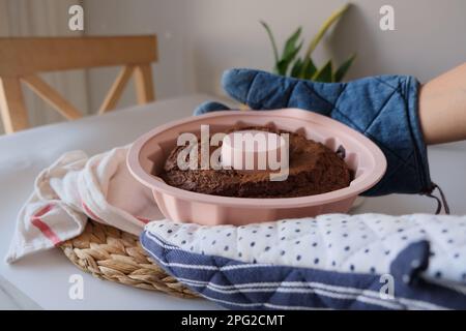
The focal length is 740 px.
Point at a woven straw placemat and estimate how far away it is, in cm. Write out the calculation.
Location: (119, 260)
Opposite edges: (70, 239), (197, 296)
Apparent span = √((197 − 70)² + (296 − 239)²) = 139 px
True span ≈ 13.3 cm
Depth = focal length × true span ÷ apparent span = 740 × 13.3 ÷ 139 = 70.8 cm
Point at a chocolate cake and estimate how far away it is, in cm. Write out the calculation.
Location: (245, 183)
Opposite edges: (163, 179), (347, 169)
Apparent span = √((347 − 163)² + (179 − 169)²) = 184 px
True span ≈ 17.5 cm
Depth = focal length × true span ÷ apparent span = 740 × 17.5 ÷ 184 = 70.4 cm
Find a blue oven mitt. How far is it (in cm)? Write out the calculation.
Location: (354, 111)
Opposite edges: (226, 71), (425, 146)
Apparent span = √((425 − 226)² + (146 − 71)²) = 213 px
True span ≈ 23.0 cm
Depth = focal length × true span ÷ apparent span = 740 × 23.0 ÷ 213 = 79.9 cm
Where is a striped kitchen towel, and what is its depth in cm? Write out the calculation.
Location: (81, 202)
Opposite edges: (15, 231), (135, 181)
Apparent span = √((135 − 15)² + (231 − 181)²) = 130 px
True span ≈ 13.5 cm
Depth = focal length × true span ÷ apparent span = 740 × 13.5 ÷ 130 = 76.8 cm
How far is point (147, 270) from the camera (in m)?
0.682
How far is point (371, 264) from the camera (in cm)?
58.2
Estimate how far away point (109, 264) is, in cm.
69.8
